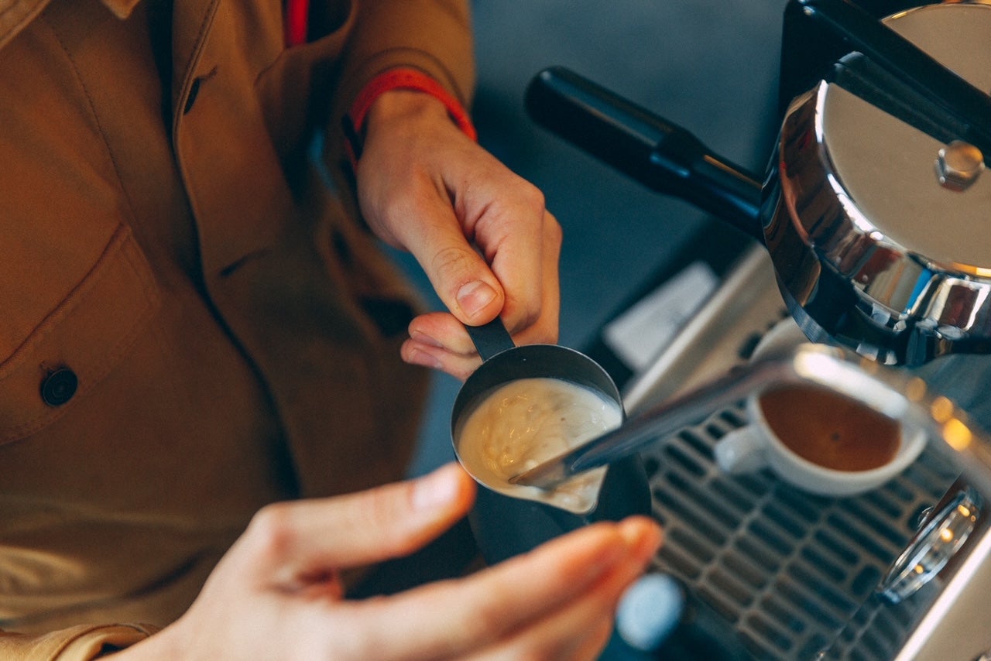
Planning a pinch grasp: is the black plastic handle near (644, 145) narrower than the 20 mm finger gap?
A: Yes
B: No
B
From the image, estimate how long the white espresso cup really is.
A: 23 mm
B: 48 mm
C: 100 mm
C
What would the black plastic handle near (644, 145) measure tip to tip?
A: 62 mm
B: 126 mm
B
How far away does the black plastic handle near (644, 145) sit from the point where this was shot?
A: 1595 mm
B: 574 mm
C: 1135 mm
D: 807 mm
B
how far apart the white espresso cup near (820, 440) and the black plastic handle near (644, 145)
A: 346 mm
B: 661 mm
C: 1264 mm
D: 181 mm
D
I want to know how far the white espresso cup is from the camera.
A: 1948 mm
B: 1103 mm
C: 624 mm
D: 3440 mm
C
